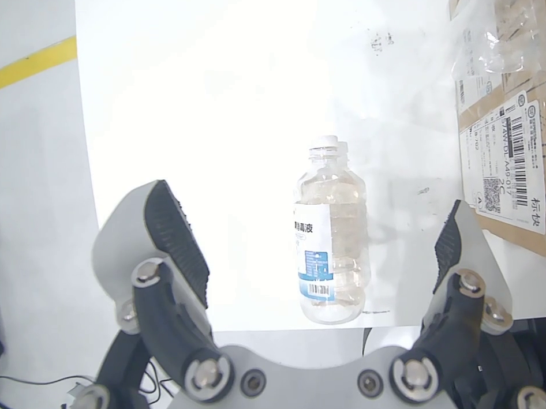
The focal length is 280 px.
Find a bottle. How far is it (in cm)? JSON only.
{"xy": [333, 269], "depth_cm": 25.3}
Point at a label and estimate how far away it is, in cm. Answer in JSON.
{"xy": [503, 147], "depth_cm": 19.0}
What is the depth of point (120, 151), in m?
0.36
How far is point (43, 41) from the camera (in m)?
1.09
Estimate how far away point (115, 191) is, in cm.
36.6
